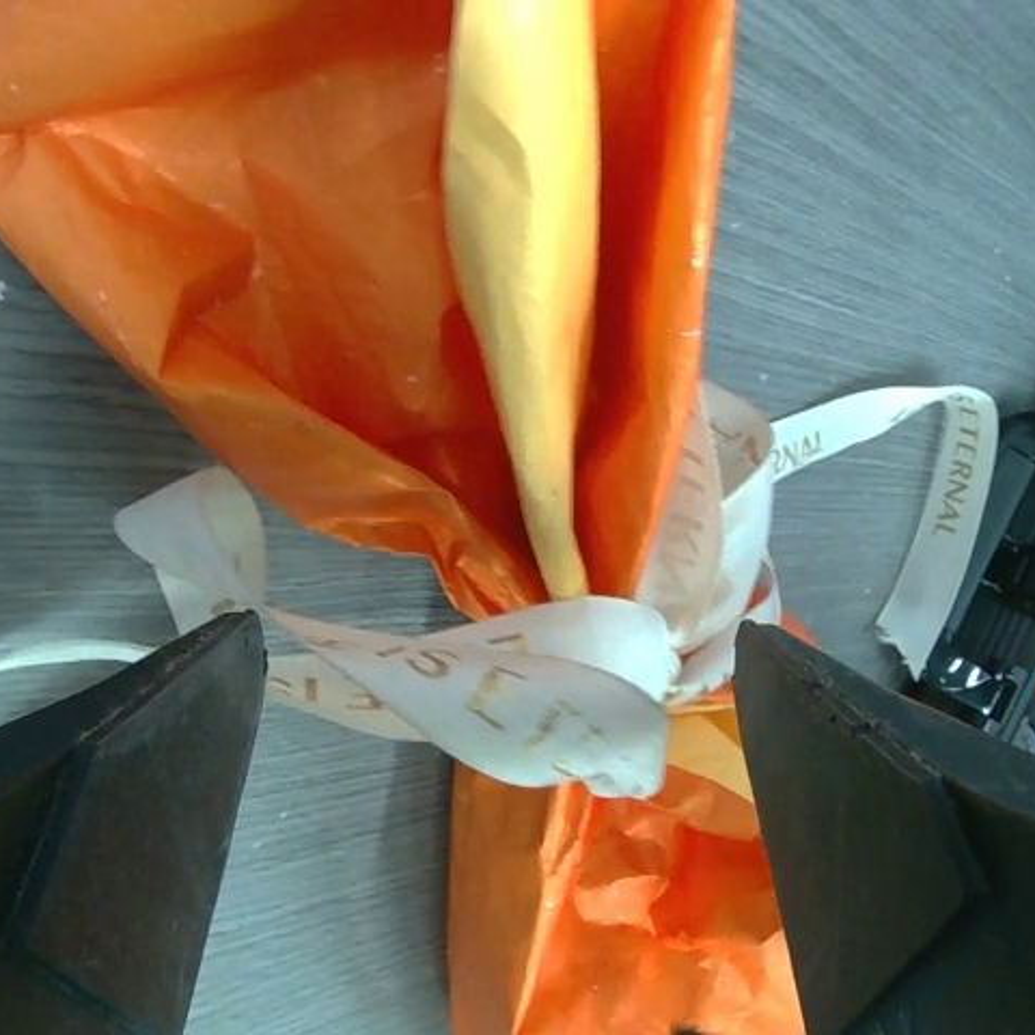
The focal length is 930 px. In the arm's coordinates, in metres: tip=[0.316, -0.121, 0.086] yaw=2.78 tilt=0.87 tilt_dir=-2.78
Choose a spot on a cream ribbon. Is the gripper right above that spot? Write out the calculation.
Cream ribbon: pixel (540, 691)
Going straight down, the gripper lands at: (275, 522)
Gap right in the image ≈ 0.008 m
Gap up in the image ≈ -0.012 m
Image right, in the arm's axes = (cos(yaw), sin(yaw)) = (cos(2.78), sin(2.78)) = (-0.935, 0.354)
Image up, in the arm's axes = (-sin(yaw), cos(yaw)) = (-0.354, -0.935)
Move = gap right × image right + gap up × image up = 0.008 × (-0.935, 0.354) + (-0.012) × (-0.354, -0.935) = (-0.003, 0.014) m
New position = tip + move = (0.316, -0.121) + (-0.003, 0.014) = (0.313, -0.107) m
Distance to move = √((-0.003)² + 0.014²) = 0.014 m
Lined up (within 0.02 m)? 0.014 < 0.02, so yes
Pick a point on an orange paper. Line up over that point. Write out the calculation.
Orange paper: pixel (190, 145)
Going straight down, the gripper lands at: (275, 522)
Gap right in the image ≈ -0.023 m
Gap up in the image ≈ 0.073 m
Image right, in the arm's axes = (cos(yaw), sin(yaw)) = (cos(2.78), sin(2.78)) = (-0.935, 0.354)
Image up, in the arm's axes = (-sin(yaw), cos(yaw)) = (-0.354, -0.935)
Move = gap right × image right + gap up × image up = -0.023 × (-0.935, 0.354) + 0.073 × (-0.354, -0.935) = (-0.004, -0.076) m
New position = tip + move = (0.316, -0.121) + (-0.004, -0.076) = (0.312, -0.197) m
Distance to move = √((-0.004)² + (-0.076)²) = 0.076 m
Already lined up (within 0.02 m)? 0.076 ≥ 0.02, so no
